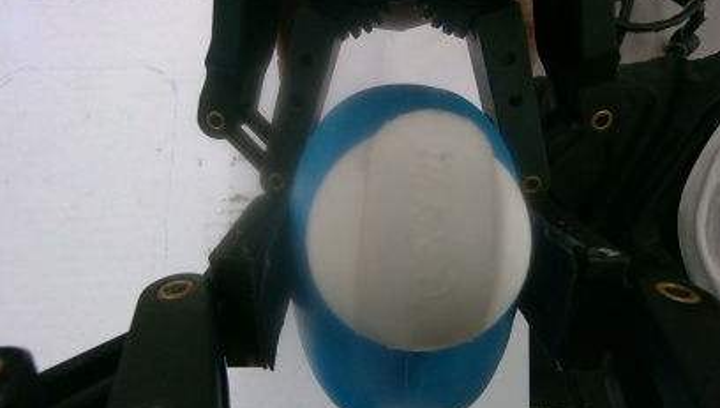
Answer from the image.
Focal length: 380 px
Of the spot at column 703, row 168 and the white cap at column 419, row 242, the shallower in depth is the white cap at column 419, row 242.
Comparing the spot at column 519, row 75 with the spot at column 106, row 232, the nearer to the camera is the spot at column 519, row 75.
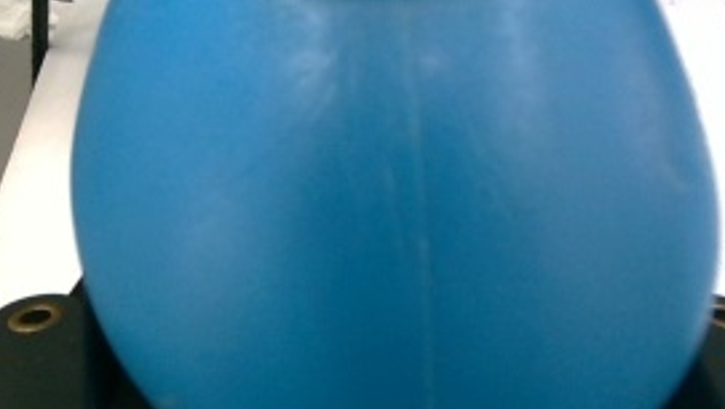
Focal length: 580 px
Of the bottle at column 397, row 220 and the spot at column 4, row 25, the shallower in depth is the bottle at column 397, row 220.
Comparing the spot at column 62, row 151 with the spot at column 678, row 231, the nearer to the camera is the spot at column 678, row 231.
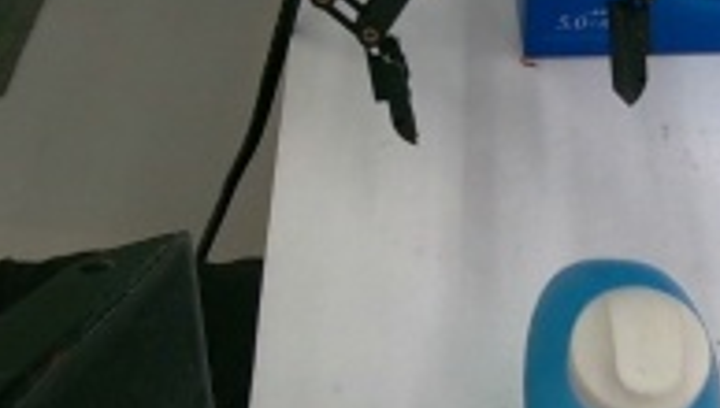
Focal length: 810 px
Of the spot at column 20, row 287 and the spot at column 87, row 98, the shallower in depth is the spot at column 20, row 287.
Comparing the spot at column 313, row 61 with the spot at column 595, row 376, the nearer to the camera is the spot at column 595, row 376.
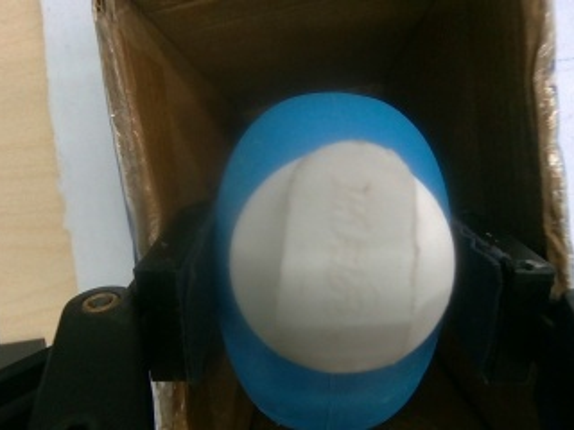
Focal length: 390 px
Of the box at column 176, row 108 and the spot at column 27, row 22, the shallower in depth is the box at column 176, row 108.
Comparing the spot at column 221, row 70 with the spot at column 29, row 273, the nearer to the camera is the spot at column 221, row 70.
